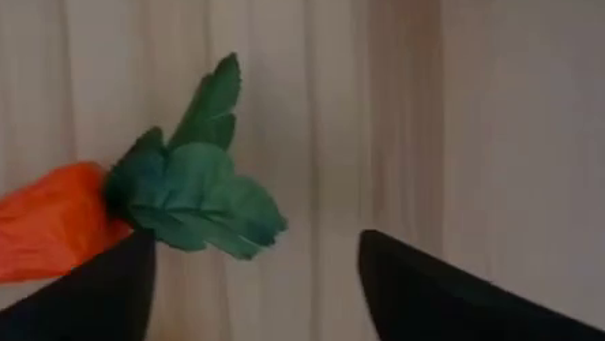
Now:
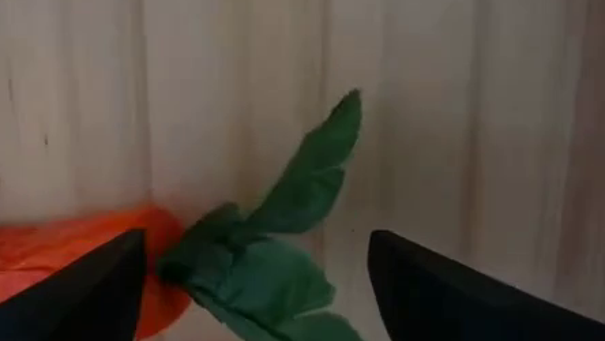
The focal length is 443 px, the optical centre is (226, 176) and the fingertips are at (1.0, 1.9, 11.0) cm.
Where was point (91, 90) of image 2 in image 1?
[22, 87]
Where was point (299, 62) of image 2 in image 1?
[189, 47]
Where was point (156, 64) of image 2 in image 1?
[77, 60]
